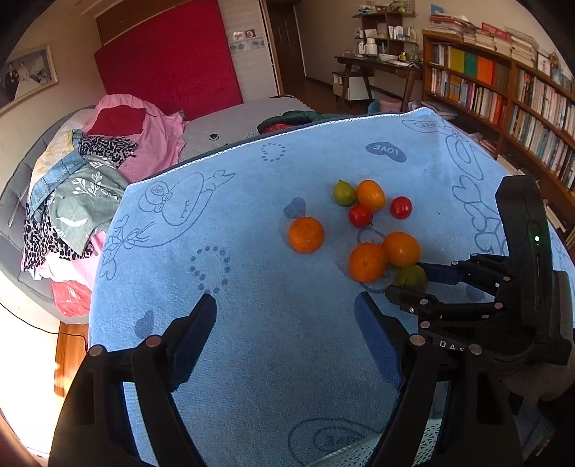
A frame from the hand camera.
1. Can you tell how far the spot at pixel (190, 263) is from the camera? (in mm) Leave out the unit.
251
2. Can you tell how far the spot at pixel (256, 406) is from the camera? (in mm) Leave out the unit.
148
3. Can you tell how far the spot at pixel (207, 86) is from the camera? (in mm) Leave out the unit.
2212
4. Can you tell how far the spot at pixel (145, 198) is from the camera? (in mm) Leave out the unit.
356
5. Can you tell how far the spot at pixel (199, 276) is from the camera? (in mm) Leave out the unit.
238
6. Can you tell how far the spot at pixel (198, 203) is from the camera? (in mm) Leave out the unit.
315
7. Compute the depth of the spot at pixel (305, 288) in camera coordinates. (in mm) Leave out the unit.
216
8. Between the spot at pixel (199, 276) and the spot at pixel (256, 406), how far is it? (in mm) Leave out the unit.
154
